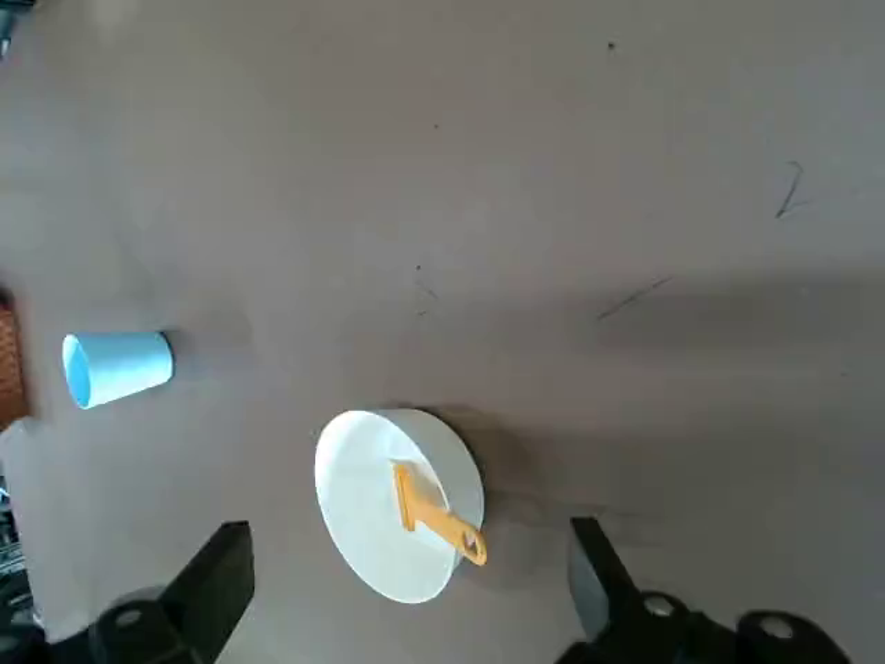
1. how wide is the blue cup at pixel (x=108, y=367), more than 1.1 inches?
Yep.
2. What depth would a depth sensor at the camera report for the blue cup at pixel (x=108, y=367)?
It's 20.3 inches away.
